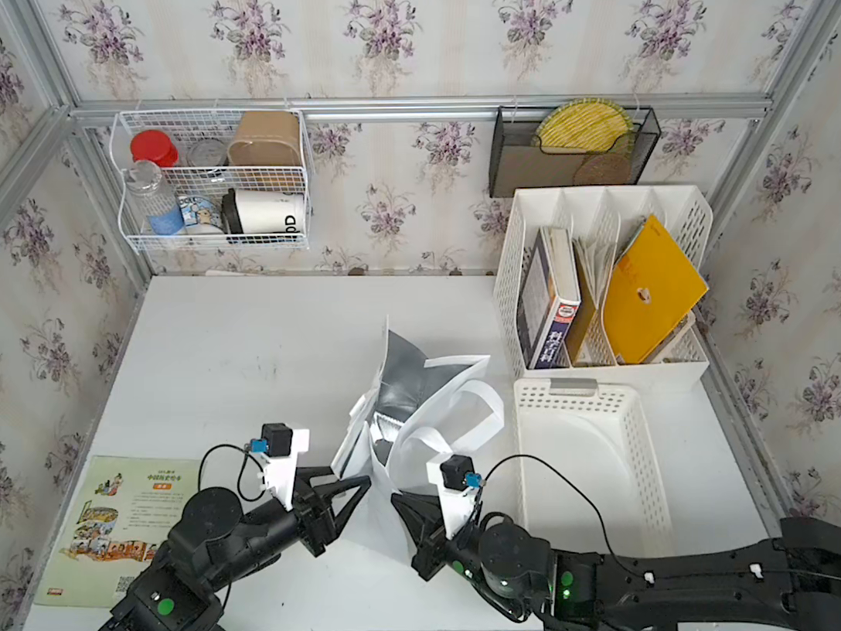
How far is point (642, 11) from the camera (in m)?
0.880
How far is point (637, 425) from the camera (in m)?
0.927
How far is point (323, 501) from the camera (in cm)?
62.5
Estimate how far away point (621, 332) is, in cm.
103.7
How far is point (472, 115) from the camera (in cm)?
99.5
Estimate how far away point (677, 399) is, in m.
1.062
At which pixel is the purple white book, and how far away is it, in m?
(546, 313), 0.890 m
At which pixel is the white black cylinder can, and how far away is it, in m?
(258, 211), 0.951 m
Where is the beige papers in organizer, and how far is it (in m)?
(597, 259), 0.930 m
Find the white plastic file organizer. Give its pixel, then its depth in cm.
(596, 284), 89.4 cm
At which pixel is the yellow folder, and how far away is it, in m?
(653, 287), 0.988 m
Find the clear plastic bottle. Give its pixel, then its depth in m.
(153, 206), 0.928 m
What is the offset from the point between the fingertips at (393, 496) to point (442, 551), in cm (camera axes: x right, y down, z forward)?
5.8, 4.0, -7.7
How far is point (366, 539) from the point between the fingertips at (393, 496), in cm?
15.4
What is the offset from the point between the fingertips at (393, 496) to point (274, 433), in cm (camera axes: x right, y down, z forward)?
-13.0, -10.2, -10.7
